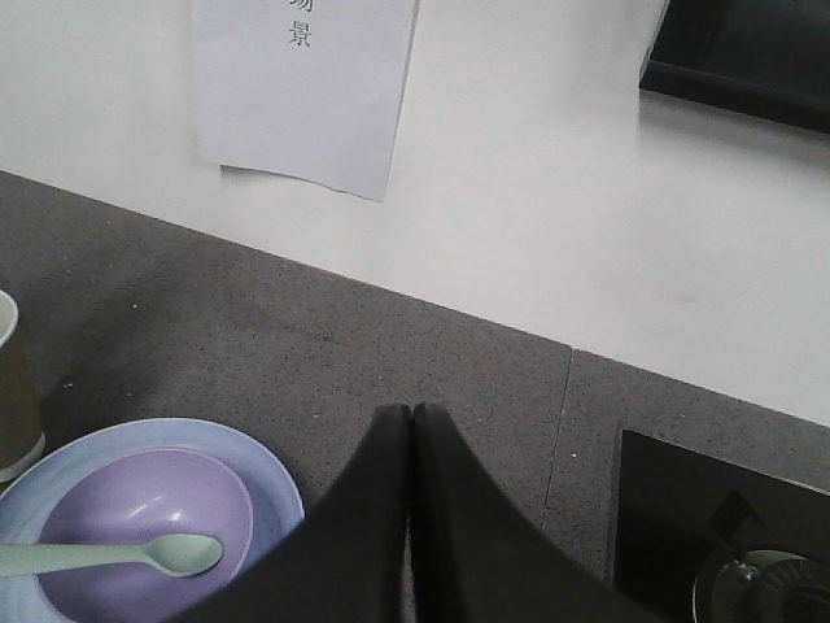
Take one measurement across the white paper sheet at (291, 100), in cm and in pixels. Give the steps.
Physical span ≈ 21.6 cm
Opposite edges: (195, 100), (401, 100)
Span in the image = 401 - 195 = 206 px
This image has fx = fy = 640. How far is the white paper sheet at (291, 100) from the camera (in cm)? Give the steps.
Distance = focal length × physical span / span in the image = 640 × 21.6 / 206 = 67.1 cm
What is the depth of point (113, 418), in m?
0.57
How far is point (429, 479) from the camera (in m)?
0.09
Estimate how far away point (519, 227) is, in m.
0.67
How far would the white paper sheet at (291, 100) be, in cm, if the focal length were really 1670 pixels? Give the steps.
Distance = focal length × physical span / span in the image = 1670 × 21.6 / 206 = 175.1 cm
